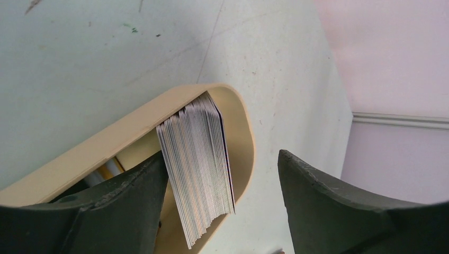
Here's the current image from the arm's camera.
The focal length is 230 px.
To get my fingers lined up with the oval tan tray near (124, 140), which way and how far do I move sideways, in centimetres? left 4.9
